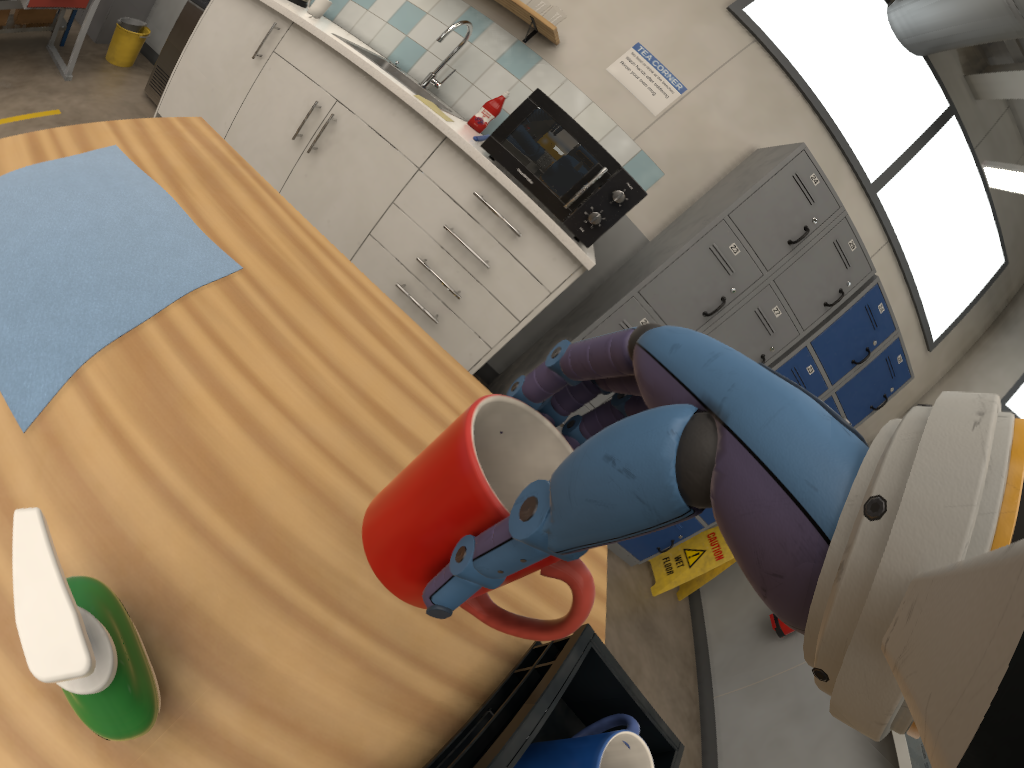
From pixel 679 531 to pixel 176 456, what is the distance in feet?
6.841

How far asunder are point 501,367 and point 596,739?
6.336ft

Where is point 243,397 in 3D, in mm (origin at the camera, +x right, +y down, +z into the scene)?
(-234, 12, 302)

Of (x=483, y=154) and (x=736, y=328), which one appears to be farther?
(x=736, y=328)

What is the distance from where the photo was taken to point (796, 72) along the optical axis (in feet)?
3.692

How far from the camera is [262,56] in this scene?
39.50 inches

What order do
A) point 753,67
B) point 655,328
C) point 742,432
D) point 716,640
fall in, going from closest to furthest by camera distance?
point 742,432, point 655,328, point 753,67, point 716,640

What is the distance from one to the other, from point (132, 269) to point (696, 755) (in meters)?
2.616

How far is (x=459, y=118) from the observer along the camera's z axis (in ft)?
4.726

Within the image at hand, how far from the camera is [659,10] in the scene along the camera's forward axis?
1.163 meters

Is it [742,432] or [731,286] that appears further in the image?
[731,286]

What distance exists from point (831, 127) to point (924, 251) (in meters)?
0.889

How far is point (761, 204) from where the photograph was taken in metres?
1.133

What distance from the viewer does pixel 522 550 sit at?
12.0 cm

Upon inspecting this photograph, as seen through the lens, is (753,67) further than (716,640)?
No

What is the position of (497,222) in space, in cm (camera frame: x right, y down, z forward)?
(-4.6, -51.1, 122.1)

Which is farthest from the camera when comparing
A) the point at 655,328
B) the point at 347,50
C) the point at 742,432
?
the point at 347,50

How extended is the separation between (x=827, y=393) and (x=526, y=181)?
1486 mm

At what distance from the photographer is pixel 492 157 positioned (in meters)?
1.147

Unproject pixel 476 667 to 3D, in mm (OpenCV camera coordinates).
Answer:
(-31, 250, 298)

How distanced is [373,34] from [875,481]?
2.296 meters

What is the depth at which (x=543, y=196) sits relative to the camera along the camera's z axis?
3.697 feet

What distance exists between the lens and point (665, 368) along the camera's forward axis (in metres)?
0.104
